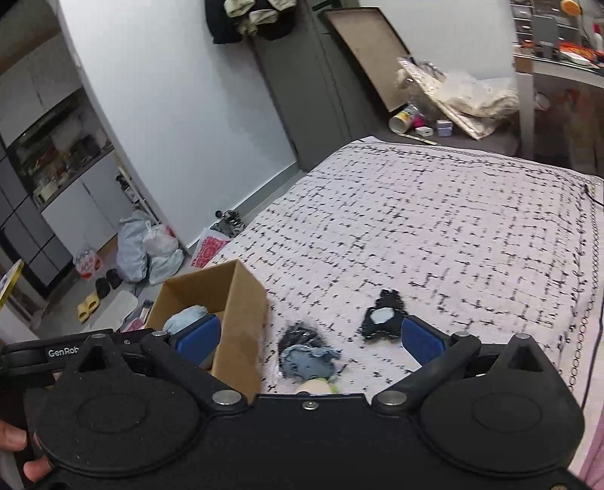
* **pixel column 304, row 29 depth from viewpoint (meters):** 1.053
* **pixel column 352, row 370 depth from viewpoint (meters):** 0.295
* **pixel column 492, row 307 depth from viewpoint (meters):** 0.271
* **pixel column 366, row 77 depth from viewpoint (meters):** 0.735
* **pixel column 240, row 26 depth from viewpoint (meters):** 1.037
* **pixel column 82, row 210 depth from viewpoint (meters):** 1.822
